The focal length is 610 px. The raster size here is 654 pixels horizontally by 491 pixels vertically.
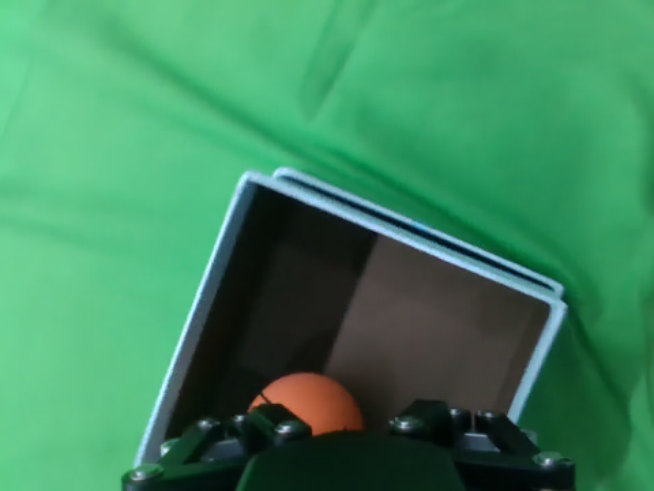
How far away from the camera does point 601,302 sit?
11.90 inches

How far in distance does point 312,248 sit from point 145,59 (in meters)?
0.15

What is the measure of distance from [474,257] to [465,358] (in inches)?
2.13

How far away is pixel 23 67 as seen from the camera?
383 mm

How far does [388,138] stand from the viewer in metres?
0.33

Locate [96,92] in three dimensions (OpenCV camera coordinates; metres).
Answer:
(-0.136, -0.090, 0.372)

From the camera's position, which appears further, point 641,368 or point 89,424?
point 89,424

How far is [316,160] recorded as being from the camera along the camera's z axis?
340mm

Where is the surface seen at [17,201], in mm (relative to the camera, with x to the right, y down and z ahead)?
(-187, -27, 384)

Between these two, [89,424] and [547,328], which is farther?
[89,424]

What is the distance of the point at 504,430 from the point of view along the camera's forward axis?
5.64 inches

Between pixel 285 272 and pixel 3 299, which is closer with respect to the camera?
pixel 285 272

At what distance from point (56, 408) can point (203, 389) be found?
0.363 feet

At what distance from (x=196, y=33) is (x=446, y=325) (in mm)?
216

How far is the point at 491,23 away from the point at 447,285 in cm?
13.9

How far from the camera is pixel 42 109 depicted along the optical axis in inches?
14.96

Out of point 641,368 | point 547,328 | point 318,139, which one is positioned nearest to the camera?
point 547,328

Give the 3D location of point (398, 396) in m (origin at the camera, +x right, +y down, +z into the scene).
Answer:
(0.038, 0.080, 0.325)

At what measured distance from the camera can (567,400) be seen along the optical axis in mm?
306

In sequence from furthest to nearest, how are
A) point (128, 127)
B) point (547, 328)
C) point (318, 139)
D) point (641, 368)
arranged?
point (128, 127) > point (318, 139) > point (641, 368) > point (547, 328)

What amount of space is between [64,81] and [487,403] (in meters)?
0.30

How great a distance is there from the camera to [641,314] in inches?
11.72

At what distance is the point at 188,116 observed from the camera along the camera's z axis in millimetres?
358
